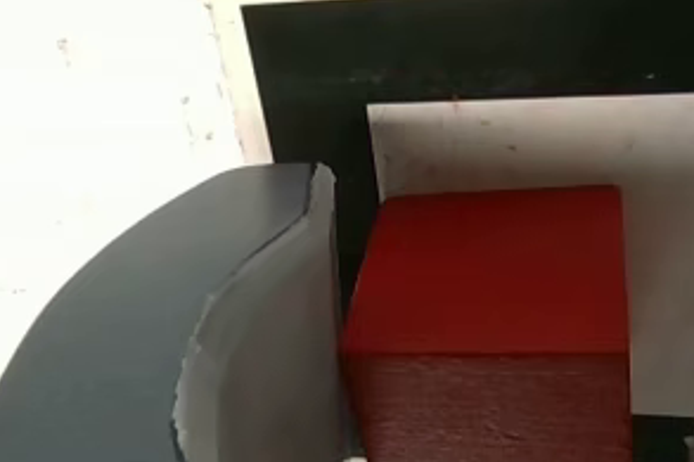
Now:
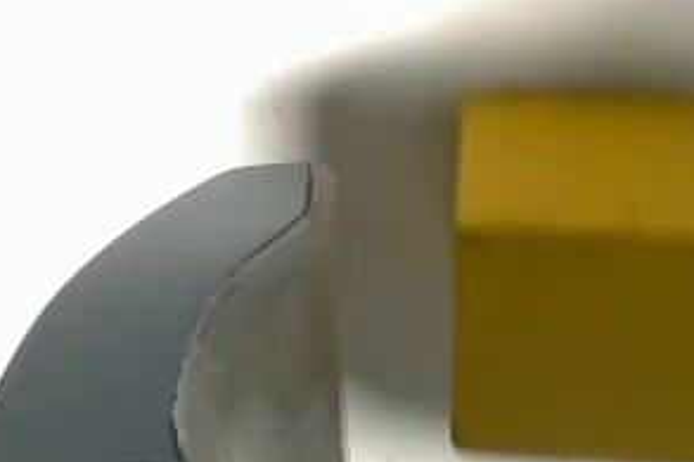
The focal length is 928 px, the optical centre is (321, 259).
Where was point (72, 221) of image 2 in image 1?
out of view
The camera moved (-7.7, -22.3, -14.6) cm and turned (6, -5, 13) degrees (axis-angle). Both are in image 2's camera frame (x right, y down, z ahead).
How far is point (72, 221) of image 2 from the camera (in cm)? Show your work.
In image 1: out of view, so can't triangulate
Depth ≈ 17.3 cm
